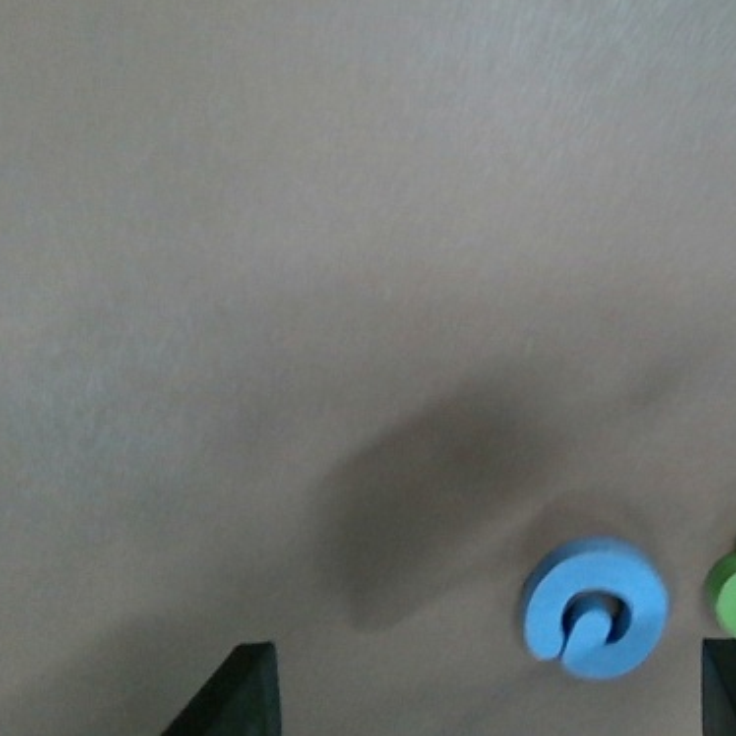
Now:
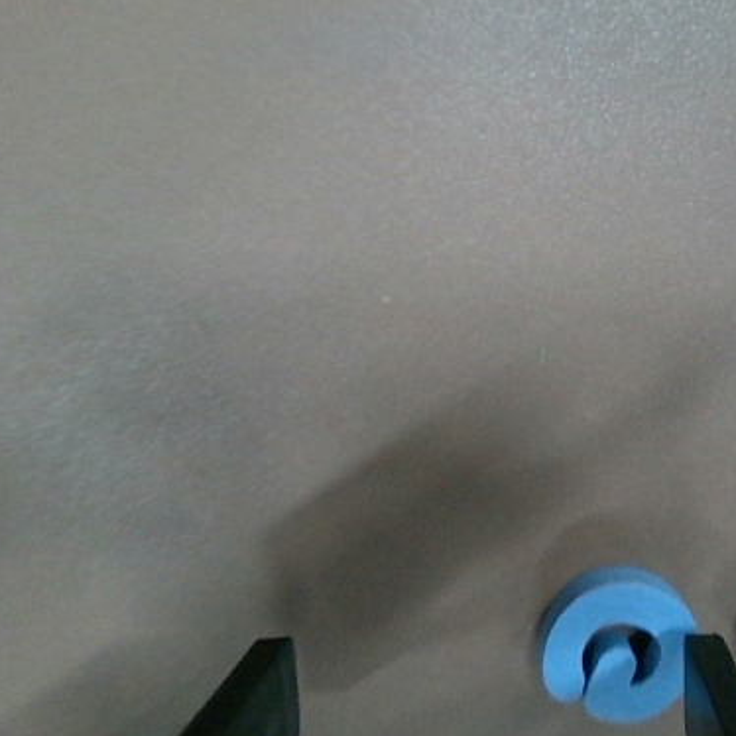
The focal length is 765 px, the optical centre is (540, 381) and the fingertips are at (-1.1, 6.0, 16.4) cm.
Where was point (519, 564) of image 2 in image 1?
[504, 536]
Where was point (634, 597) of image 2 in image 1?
[610, 565]
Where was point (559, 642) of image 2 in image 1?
[540, 605]
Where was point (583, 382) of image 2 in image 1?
[565, 371]
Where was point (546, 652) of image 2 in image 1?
[528, 614]
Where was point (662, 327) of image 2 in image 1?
[636, 322]
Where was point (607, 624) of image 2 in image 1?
[584, 589]
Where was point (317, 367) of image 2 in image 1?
[325, 353]
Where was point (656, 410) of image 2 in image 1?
[630, 396]
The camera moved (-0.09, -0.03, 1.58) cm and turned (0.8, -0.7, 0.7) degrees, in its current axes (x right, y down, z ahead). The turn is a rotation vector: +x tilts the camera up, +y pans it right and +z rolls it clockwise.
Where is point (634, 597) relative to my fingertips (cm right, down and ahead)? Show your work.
In image 1: (610, 565)
Lens distortion: small
With the camera's turn undone = (610, 565) rotated by (-0.8, 0.7, -0.7) degrees = (622, 576)
Disparity in y = 576 − 597 = -21 px
Pixels from centre = 576 − 381 = 195 px
Depth = (focal length × move down − pixels from centre × move ahead) ÷ disparity = (765 × (-0.03) − 195 × 1.58) ÷ (-21) = (-22.95 − 308.1) ÷ (-21) = -331.05 ÷ (-21) = 15.8 cm
Right of the camera = (x − centre x) × depth ÷ focal length = (634 − 540) × 15.8 ÷ 765 = 1.9 cm
Down from the camera = (y − centre y) × depth ÷ focal length = (597 − 381) × 15.8 ÷ 765 = 4.5 cm
From the fingertips = (right, down, depth) − fingertips = (1.9, 4.5, 15.8) − (-1.1, 6.0, 16.4) = (3.0, -1.5, -0.6) cm
If I closed now, would that point be between the fingertips? maybe
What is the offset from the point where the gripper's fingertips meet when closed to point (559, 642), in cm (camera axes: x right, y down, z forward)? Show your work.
In image 1: (540, 605)
Lens distortion: small
With the camera's turn undone = (540, 605) rotated by (-0.8, 0.7, -0.7) degrees = (552, 617)
Disparity in y = 617 − 642 = -25 px
Pixels from centre = 617 − 381 = 236 px
Depth = (focal length × move down − pixels from centre × move ahead) ÷ disparity = (765 × (-0.03) − 236 × 1.58) ÷ (-25) = (-22.95 − 372.88) ÷ (-25) = -395.83 ÷ (-25) = 15.8 cm
Right of the camera = (x − centre x) × depth ÷ focal length = (559 − 540) × 15.8 ÷ 765 = 0.4 cm
Down from the camera = (y − centre y) × depth ÷ focal length = (642 − 381) × 15.8 ÷ 765 = 5.4 cm
From the fingertips = (right, down, depth) − fingertips = (0.4, 5.4, 15.8) − (-1.1, 6.0, 16.4) = (1.5, -0.6, -0.6) cm
If I closed now, would that point be between the fingertips? yes
